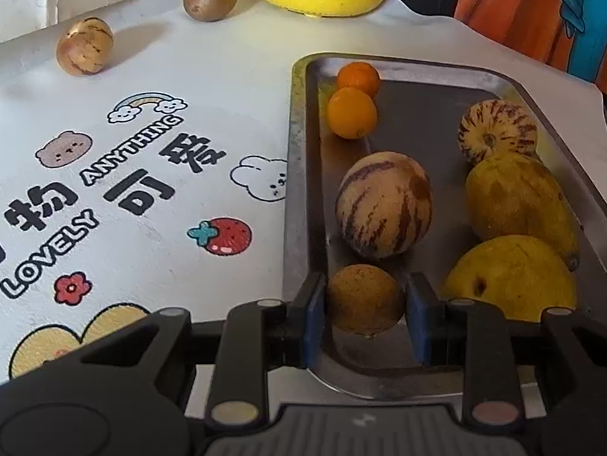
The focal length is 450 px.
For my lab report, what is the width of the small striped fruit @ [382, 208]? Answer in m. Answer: About 0.045 m, judging by the image.
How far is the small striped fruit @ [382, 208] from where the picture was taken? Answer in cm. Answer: Maybe 19.9 cm.
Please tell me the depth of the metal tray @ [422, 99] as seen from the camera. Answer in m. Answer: It's roughly 0.362 m from the lens.
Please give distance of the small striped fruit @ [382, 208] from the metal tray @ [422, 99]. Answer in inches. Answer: Looks like 7.3 in.
